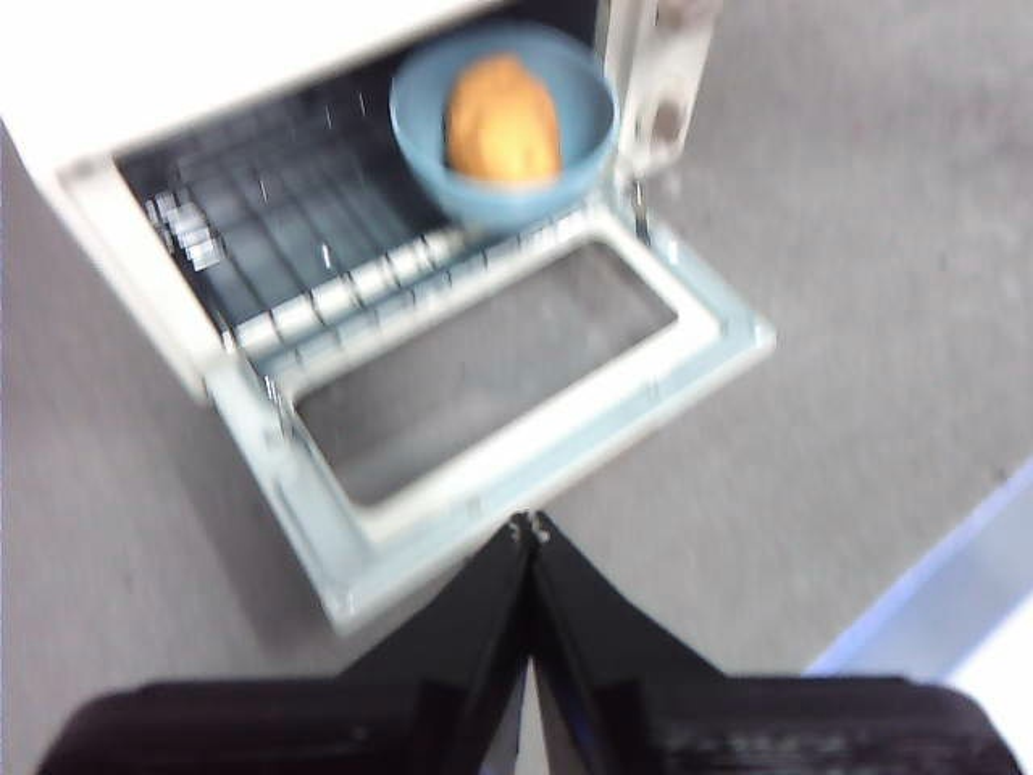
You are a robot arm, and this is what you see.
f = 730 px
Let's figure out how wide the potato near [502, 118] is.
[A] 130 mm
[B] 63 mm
[B] 63 mm
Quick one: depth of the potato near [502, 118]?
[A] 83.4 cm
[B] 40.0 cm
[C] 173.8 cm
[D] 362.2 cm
[B] 40.0 cm
